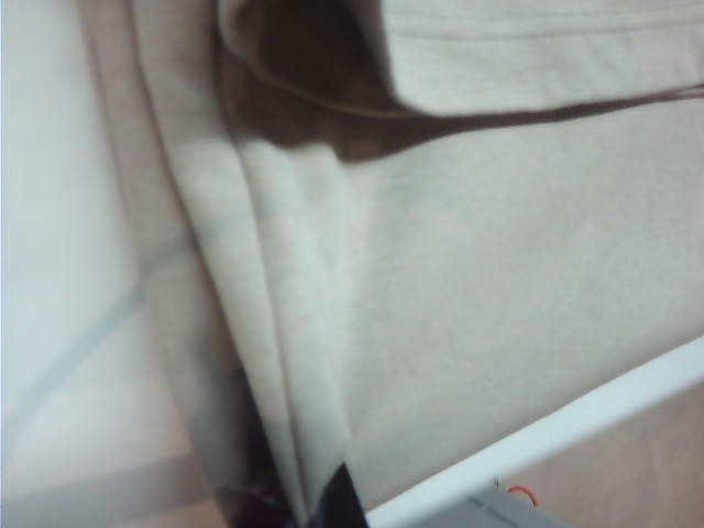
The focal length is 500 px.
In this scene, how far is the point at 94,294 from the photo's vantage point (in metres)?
0.108

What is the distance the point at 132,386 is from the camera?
0.112 m

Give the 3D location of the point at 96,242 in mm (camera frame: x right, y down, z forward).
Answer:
(-57, -5, 108)

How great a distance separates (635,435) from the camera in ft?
3.596

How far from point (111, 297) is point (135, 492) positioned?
0.045 m

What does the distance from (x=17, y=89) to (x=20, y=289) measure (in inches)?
1.59

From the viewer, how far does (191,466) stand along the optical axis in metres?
0.118

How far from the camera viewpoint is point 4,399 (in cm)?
10.3

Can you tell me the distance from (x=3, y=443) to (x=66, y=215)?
0.049m

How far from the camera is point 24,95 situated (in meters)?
0.101

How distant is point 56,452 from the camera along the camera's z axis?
4.24 inches

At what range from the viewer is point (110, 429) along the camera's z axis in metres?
0.111

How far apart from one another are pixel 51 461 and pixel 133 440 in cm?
1.6

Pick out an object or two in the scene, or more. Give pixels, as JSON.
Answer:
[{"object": "T-shirt", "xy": [495, 276]}]

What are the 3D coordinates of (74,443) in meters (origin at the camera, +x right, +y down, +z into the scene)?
(-0.062, 0.039, 0.109)
